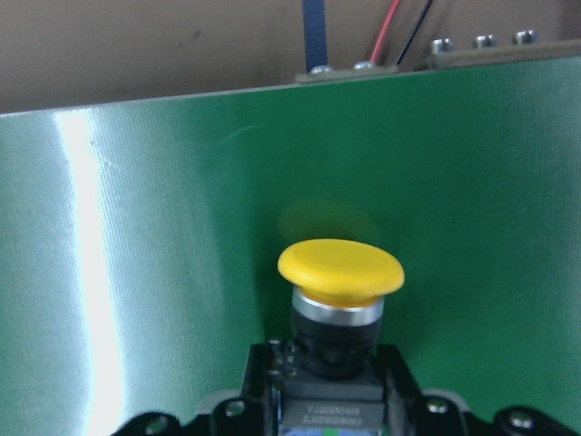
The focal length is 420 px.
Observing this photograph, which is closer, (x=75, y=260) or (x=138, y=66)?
(x=75, y=260)

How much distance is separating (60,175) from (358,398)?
12.2 centimetres

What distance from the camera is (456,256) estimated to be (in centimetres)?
15.4

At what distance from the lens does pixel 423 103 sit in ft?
0.459

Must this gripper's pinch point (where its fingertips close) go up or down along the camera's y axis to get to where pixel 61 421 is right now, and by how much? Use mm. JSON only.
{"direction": "down", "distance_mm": 22}

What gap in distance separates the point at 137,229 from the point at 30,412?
0.287 feet

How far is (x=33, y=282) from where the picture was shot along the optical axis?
152mm

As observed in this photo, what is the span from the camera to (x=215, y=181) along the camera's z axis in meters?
0.145

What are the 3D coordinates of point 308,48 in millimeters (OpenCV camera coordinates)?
(8, -81, 202)

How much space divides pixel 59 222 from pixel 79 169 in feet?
0.068

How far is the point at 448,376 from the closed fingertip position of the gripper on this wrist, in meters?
0.049

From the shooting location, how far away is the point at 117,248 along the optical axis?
0.492ft

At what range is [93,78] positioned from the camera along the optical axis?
0.203m

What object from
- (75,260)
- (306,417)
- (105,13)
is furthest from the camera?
(105,13)

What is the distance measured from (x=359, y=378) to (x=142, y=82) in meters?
0.165

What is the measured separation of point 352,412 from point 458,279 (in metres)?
0.063

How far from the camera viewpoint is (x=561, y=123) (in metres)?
0.143

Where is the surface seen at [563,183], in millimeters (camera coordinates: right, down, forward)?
(95, -12, 148)

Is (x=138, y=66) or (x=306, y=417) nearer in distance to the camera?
(x=306, y=417)

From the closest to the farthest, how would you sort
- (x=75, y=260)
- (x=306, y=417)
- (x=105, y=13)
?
(x=306, y=417) → (x=75, y=260) → (x=105, y=13)

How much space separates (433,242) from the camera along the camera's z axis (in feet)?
0.500

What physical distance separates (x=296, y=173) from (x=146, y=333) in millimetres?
82

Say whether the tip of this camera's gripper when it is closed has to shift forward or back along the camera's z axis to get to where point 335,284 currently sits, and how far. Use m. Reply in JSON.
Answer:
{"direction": "back", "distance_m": 0.034}

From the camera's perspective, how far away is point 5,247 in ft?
0.489

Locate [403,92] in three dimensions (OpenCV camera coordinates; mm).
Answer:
(36, -41, 139)

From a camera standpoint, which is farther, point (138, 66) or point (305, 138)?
point (138, 66)

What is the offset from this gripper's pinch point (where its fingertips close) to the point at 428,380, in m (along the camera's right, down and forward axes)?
(0.041, 0.005, 0.004)
